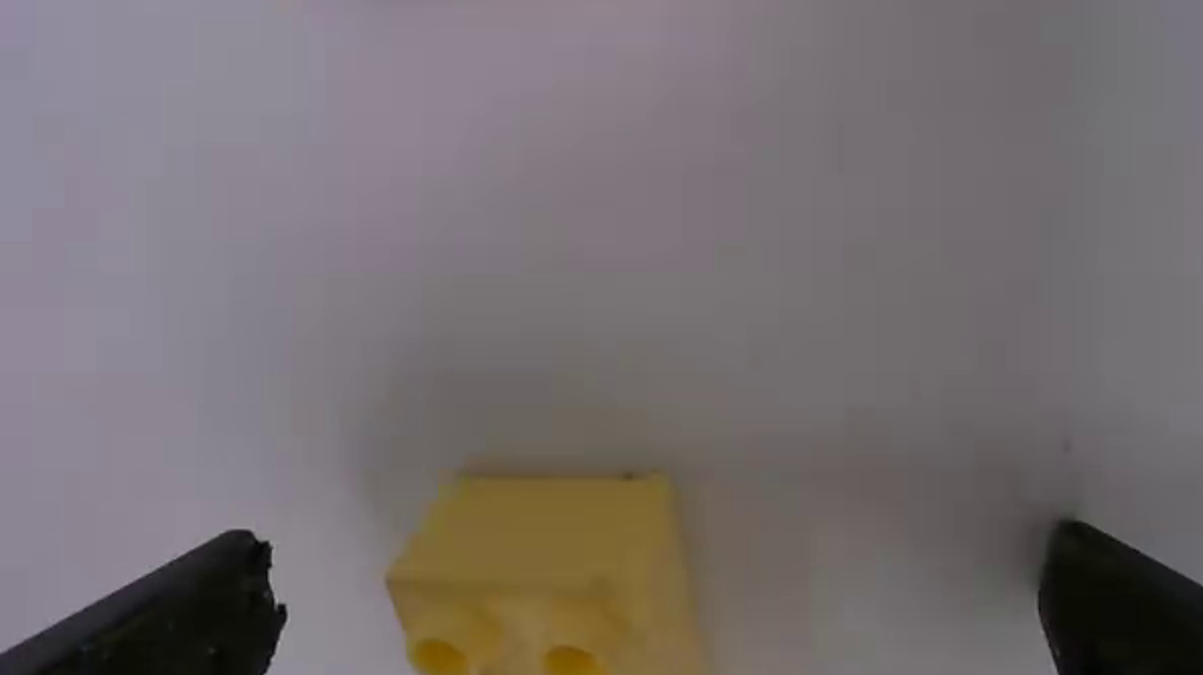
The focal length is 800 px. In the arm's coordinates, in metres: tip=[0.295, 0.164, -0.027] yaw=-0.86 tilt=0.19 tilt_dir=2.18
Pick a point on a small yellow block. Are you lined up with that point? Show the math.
Small yellow block: at (538, 588)
Going straight down, the gripper lands at: (657, 574)
Error right in the image ≈ -0.011 m
Error up in the image ≈ 0.008 m
Image right, in the arm's axes = (cos(yaw), sin(yaw)) = (cos(-0.86), sin(-0.86)) = (0.652, -0.758)
Image up, in the arm's axes = (-sin(yaw), cos(yaw)) = (0.758, 0.652)
Move = error right × image right + error up × image up = -0.011 × (0.652, -0.758) + 0.008 × (0.758, 0.652) = (-0.001, 0.014) m
Target = tip + move = (0.295, 0.164) + (-0.001, 0.014) = (0.294, 0.178) m
Length of the move = √((-0.001)² + 0.014²) = 0.014 m
Lined up (within 0.02 m)? 0.014 < 0.02, so yes
